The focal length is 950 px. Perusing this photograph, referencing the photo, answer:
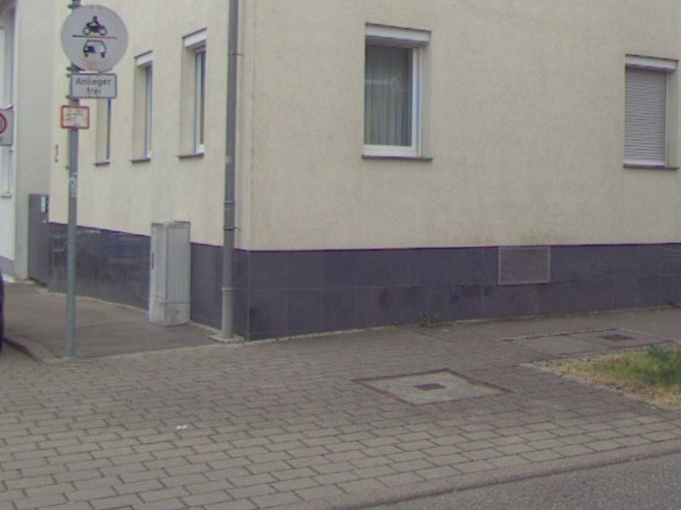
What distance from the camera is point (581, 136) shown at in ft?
37.4

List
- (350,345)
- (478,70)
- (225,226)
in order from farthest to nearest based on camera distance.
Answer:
(478,70)
(225,226)
(350,345)

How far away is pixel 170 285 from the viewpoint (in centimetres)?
1092

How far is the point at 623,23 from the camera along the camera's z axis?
38.1 ft

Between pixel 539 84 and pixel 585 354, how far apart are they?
12.7ft

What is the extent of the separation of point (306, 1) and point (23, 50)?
13.0 meters

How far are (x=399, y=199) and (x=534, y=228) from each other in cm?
189

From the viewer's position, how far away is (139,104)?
12996 millimetres

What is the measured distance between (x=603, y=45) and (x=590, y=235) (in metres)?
2.25

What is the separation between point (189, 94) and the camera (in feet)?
36.9

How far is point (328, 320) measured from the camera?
391 inches

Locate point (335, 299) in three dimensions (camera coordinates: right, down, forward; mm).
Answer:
(-44, 430, 9921)

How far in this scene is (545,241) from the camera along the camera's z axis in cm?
1125

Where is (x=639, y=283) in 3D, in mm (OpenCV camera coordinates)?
(3800, 342, 11986)

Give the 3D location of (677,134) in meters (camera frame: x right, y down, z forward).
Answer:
(4.40, -1.51, 12.19)

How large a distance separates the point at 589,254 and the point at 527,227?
1.04 meters

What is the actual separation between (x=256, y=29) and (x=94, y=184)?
5.96 metres

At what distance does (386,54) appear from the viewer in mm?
10632

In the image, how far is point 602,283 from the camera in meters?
11.6

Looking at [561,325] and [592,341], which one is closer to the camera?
[592,341]

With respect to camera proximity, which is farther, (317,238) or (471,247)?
(471,247)

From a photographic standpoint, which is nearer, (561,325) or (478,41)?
(561,325)

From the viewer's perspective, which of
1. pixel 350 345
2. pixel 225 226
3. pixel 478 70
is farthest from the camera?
pixel 478 70
